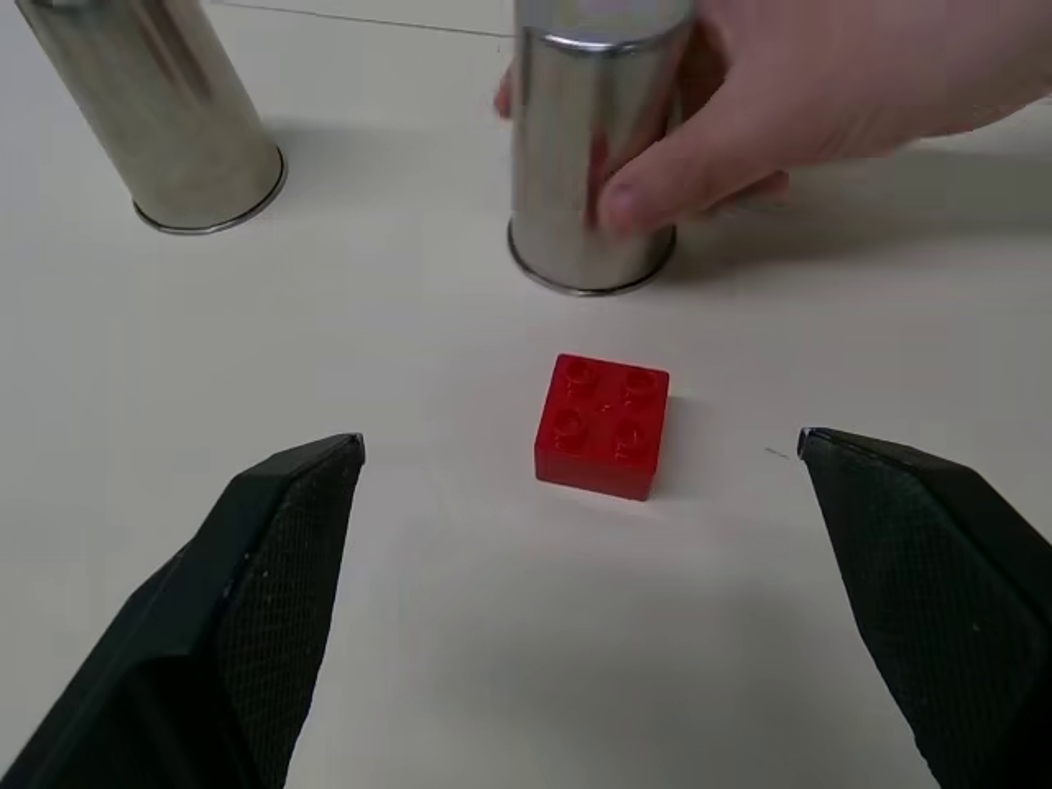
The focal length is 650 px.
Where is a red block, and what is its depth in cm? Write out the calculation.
Pixel: (604, 424)
Endpoints: (589, 489), (614, 362)
Size in the image = √((614 − 589)² + (489 − 362)²) = 129 px
Actual size ≈ 3.6 cm
Depth = focal length × actual size / size in the image = 650 × 3.6 / 129 = 18.1 cm
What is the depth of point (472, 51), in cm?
30.1
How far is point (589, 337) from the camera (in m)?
0.218
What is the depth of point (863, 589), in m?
0.084
